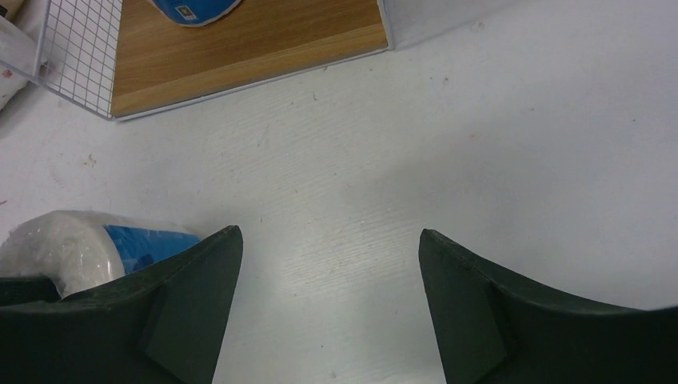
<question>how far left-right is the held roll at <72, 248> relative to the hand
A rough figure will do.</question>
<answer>Left 153 mm.</answer>
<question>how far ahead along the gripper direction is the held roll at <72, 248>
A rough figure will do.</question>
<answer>23 mm.</answer>
